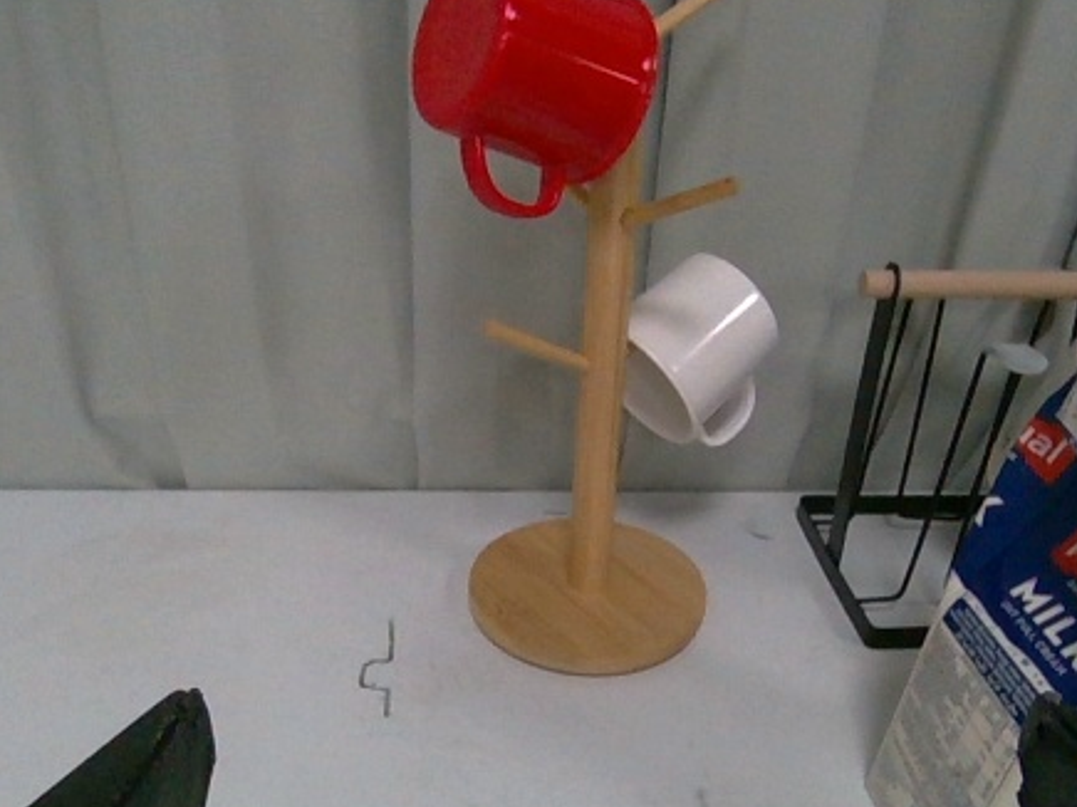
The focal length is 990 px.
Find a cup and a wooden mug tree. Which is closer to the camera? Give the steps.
Cup: pixel (701, 327), depth ≈ 45.3 cm
Wooden mug tree: pixel (583, 595), depth ≈ 50.8 cm
Compare the depths: 45.3 < 50.8
Closer to the camera: cup
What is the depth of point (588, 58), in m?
0.348
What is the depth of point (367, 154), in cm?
48.2
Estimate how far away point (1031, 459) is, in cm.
34.0
